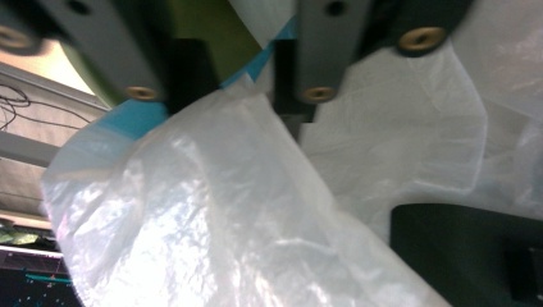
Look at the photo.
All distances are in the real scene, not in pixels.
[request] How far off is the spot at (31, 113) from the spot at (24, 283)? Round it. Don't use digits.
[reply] One hundred four centimetres.
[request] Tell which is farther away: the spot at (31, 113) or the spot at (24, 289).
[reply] The spot at (31, 113).
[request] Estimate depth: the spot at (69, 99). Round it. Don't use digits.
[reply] One hundred sixty-one centimetres.
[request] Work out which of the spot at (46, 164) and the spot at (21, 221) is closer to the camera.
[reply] The spot at (21, 221).
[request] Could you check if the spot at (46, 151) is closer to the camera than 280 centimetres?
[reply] Yes.
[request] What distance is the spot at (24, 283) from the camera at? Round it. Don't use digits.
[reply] One hundred thirty-six centimetres.
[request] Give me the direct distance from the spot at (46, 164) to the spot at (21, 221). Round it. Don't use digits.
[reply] Forty-four centimetres.
